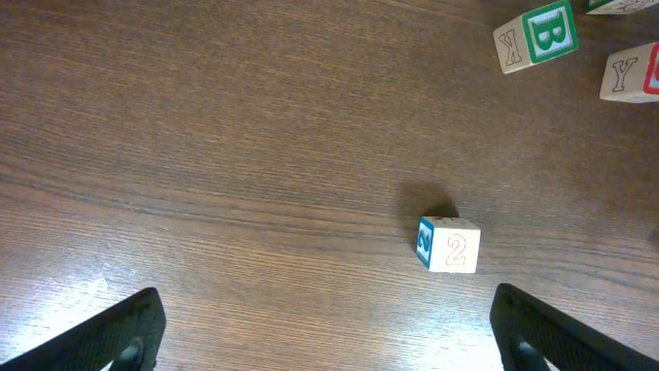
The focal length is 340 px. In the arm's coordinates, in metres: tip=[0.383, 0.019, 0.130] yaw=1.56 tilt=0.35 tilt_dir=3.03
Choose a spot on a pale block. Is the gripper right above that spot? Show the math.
Pale block: pixel (630, 81)
Going straight down, the gripper lands at: (321, 212)
Error right in the image ~ 0.195 m
Error up in the image ~ 0.089 m
Image right, in the arm's axes = (cos(yaw), sin(yaw)) = (cos(1.56), sin(1.56)) = (0.011, 1.000)
Image up, in the arm's axes = (-sin(yaw), cos(yaw)) = (-1.000, 0.011)
Move = error right * image right + error up * image up = 0.195 * (0.011, 1.000) + 0.089 * (-1.000, 0.011) = (-0.087, 0.196) m
New position = tip + move = (0.383, 0.019) + (-0.087, 0.196) = (0.296, 0.215) m
Distance to move = sqrt((-0.087)**2 + 0.196**2) = 0.214 m
Lined up (within 0.02 m)? 0.214 >= 0.02, so no
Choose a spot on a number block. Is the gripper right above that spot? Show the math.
Number block: pixel (449, 235)
Going straight down, the gripper lands at: (321, 212)
Error right in the image ~ 0.080 m
Error up in the image ~ -0.008 m
Image right, in the arm's axes = (cos(yaw), sin(yaw)) = (cos(1.56), sin(1.56)) = (0.011, 1.000)
Image up, in the arm's axes = (-sin(yaw), cos(yaw)) = (-1.000, 0.011)
Move = error right * image right + error up * image up = 0.080 * (0.011, 1.000) + (-0.008) * (-1.000, 0.011) = (0.009, 0.080) m
New position = tip + move = (0.383, 0.019) + (0.009, 0.080) = (0.392, 0.099) m
Distance to move = sqrt(0.009**2 + 0.080**2) = 0.081 m
Lined up (within 0.02 m)? 0.081 >= 0.02, so no
